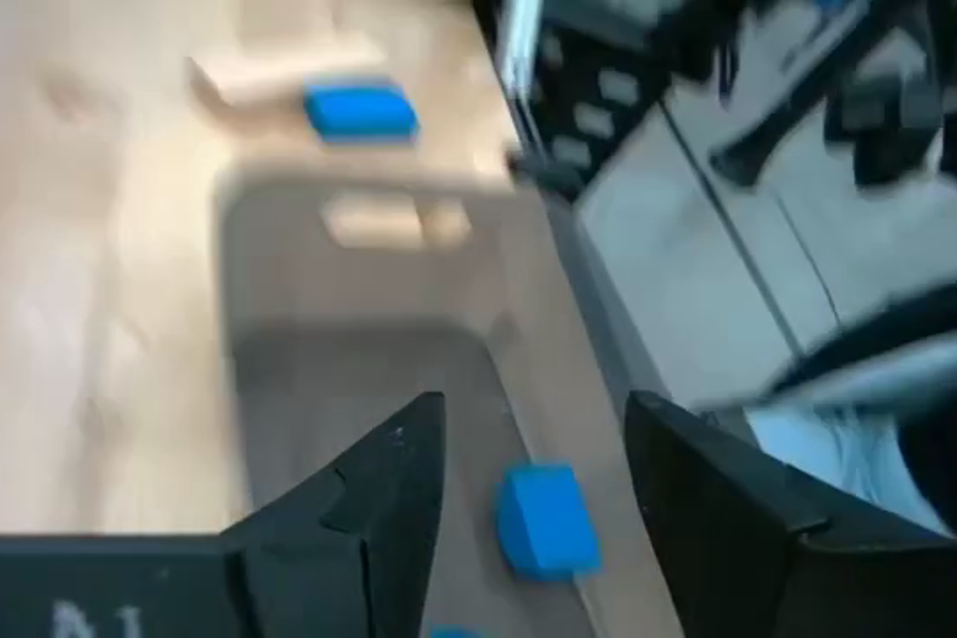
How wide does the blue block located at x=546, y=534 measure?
Something like 0.035 m.
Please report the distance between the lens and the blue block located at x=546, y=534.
0.209 m or so.
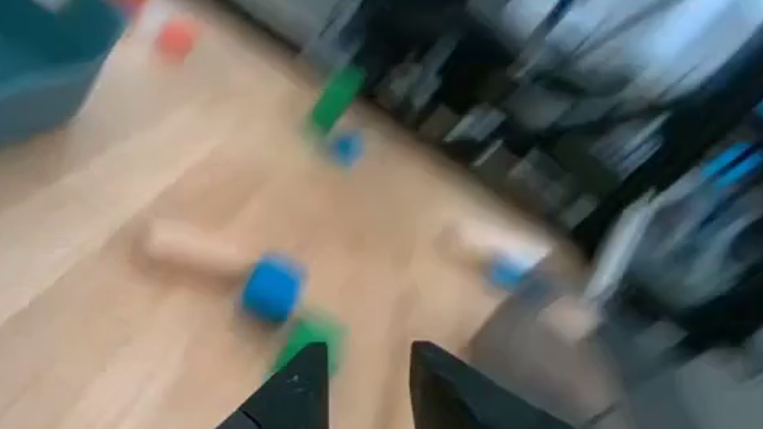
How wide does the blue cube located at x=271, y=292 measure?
Something like 0.032 m.
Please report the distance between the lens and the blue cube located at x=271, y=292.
0.302 m or so.
